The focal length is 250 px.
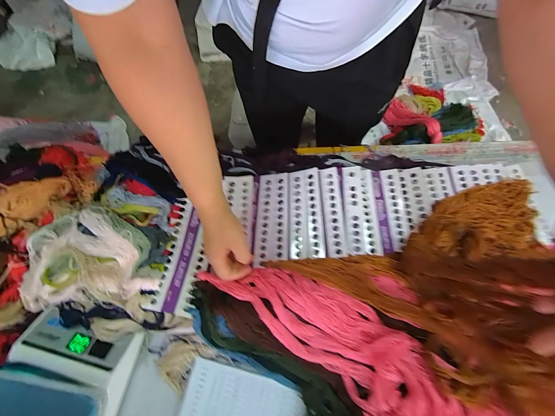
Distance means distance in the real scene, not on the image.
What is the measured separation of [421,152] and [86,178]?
29.14 inches

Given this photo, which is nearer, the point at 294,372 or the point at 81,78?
the point at 294,372

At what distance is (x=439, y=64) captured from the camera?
1313 millimetres

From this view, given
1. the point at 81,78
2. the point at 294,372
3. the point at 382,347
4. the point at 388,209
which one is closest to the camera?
the point at 382,347

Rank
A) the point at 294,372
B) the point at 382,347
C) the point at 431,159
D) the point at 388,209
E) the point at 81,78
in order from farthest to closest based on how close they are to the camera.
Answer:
the point at 81,78
the point at 431,159
the point at 388,209
the point at 294,372
the point at 382,347

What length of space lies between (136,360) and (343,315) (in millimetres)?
373

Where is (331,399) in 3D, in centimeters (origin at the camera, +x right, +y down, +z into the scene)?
(8.6, 30.6, 39.7)

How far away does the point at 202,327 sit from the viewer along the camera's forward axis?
0.40 m

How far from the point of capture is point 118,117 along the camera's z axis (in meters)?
1.34

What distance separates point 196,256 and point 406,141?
3.425 feet

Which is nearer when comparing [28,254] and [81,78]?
[28,254]

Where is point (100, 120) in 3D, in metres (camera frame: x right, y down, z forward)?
(-0.958, -0.472, 1.344)

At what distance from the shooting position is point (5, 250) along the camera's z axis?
447 mm

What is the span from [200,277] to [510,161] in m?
0.66

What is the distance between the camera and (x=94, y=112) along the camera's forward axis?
1389 millimetres

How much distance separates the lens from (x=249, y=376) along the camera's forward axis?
427 millimetres

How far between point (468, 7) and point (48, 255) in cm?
218.6

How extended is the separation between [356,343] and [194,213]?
34.3 cm

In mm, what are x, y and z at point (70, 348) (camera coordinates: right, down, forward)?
(-350, 237, 420)

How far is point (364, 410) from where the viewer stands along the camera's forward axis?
374mm

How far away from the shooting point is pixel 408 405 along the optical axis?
345mm

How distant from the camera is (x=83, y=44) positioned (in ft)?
4.72

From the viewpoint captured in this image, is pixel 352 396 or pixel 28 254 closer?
pixel 352 396
